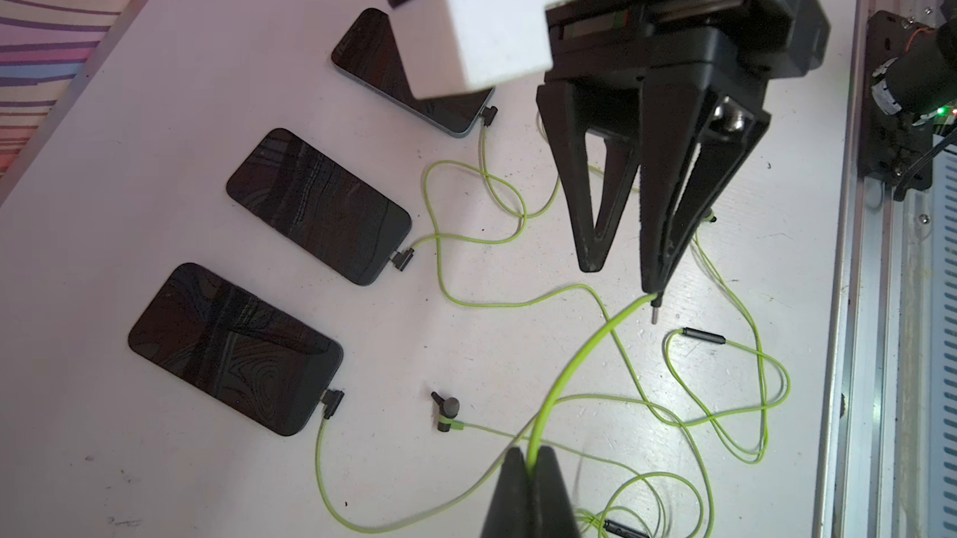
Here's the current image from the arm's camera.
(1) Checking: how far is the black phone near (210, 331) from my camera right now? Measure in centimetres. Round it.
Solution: 29
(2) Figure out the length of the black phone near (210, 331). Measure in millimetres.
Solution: 150
